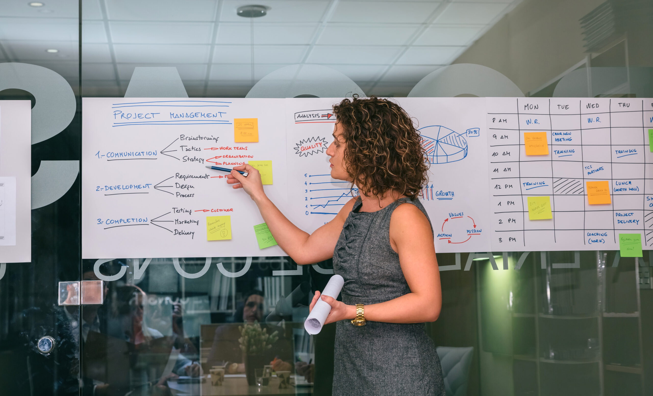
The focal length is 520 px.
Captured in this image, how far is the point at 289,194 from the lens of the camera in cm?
208

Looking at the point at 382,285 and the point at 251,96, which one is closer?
the point at 382,285

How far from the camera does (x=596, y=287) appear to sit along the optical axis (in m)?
2.24

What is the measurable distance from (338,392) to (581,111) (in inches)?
62.3

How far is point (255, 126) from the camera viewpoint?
6.81 ft

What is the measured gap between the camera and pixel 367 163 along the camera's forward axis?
5.04 ft

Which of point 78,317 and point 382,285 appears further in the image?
point 78,317

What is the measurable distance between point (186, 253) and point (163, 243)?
10cm

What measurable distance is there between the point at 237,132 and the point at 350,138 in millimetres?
644

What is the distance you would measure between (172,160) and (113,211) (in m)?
0.30

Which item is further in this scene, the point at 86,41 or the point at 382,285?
the point at 86,41

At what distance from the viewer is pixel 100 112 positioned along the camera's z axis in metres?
2.02

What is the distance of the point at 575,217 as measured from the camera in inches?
86.7

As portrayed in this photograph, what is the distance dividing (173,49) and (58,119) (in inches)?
20.5

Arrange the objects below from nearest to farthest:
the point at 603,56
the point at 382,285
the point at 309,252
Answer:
1. the point at 382,285
2. the point at 309,252
3. the point at 603,56

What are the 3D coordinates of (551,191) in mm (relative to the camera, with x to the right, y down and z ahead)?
(956, -27, 2203)

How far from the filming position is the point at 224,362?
2.03 metres

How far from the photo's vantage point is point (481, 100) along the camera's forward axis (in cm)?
221

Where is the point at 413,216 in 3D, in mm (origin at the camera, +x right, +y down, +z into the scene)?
(250, 53, 1496)

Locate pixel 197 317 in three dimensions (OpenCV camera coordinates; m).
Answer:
(-0.50, 0.47, 2.03)

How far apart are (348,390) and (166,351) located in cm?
82

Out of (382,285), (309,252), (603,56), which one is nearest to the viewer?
(382,285)

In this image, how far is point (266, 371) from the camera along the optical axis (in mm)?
2047
